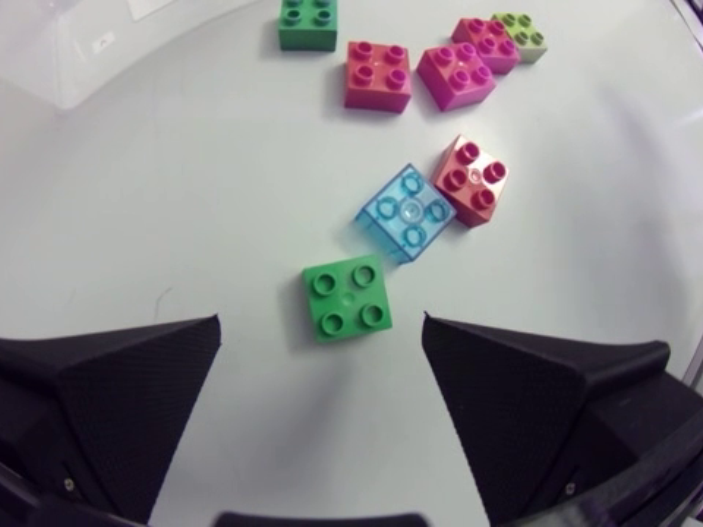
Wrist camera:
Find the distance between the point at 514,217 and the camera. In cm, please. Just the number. 16.6
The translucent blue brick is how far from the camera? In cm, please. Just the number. 13.9
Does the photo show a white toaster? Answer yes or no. No
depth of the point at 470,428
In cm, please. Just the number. 7.9
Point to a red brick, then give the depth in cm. 476,179, 14.6 cm
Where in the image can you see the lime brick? 520,34
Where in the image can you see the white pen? No white pen visible
